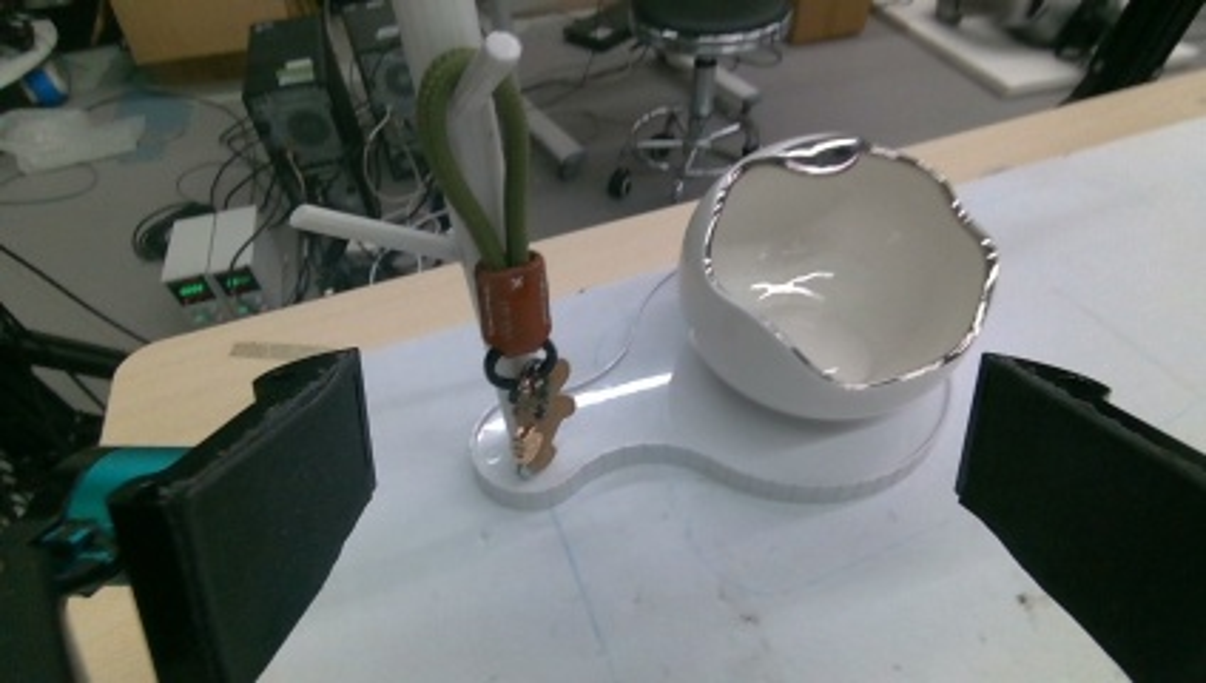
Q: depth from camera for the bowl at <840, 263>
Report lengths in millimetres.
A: 324
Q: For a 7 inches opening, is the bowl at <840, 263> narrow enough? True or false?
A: True
